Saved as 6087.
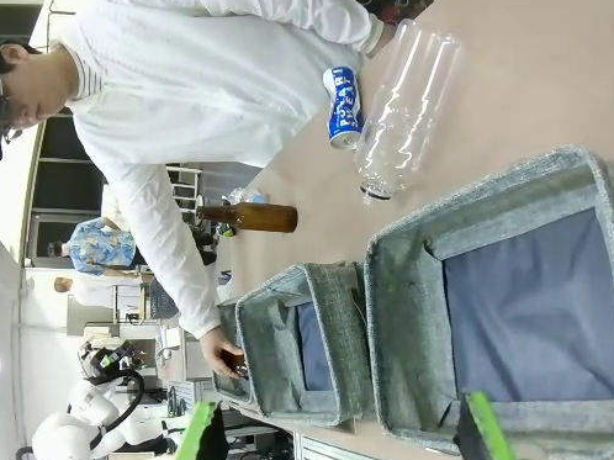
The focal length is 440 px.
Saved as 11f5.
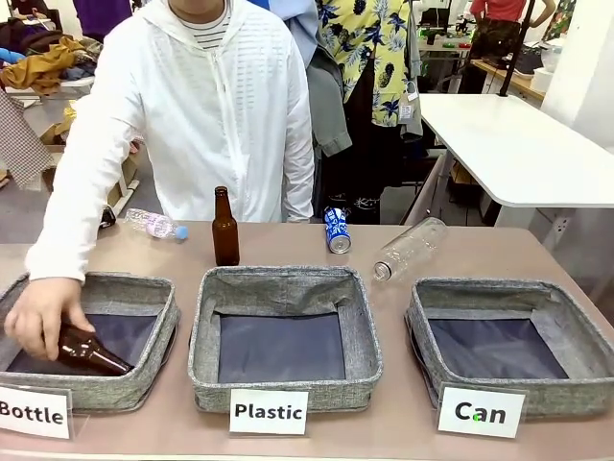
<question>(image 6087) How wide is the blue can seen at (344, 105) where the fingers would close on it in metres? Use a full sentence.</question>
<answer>Measured across, the blue can seen at (344, 105) comes to 0.045 metres.</answer>
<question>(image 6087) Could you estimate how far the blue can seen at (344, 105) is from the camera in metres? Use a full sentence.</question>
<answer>The camera is separated from the blue can seen at (344, 105) by 0.635 metres.</answer>
